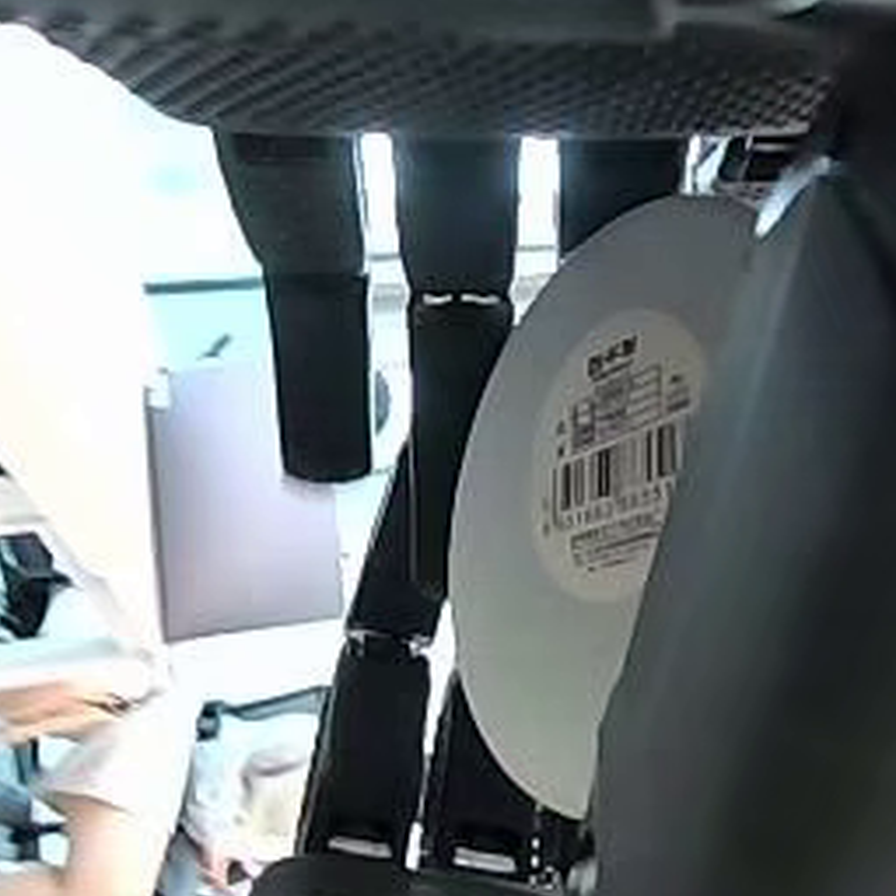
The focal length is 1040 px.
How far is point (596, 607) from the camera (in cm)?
9.3
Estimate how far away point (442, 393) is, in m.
0.149
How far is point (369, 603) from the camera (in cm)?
18.5
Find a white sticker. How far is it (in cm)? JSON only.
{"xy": [628, 386], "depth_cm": 9.8}
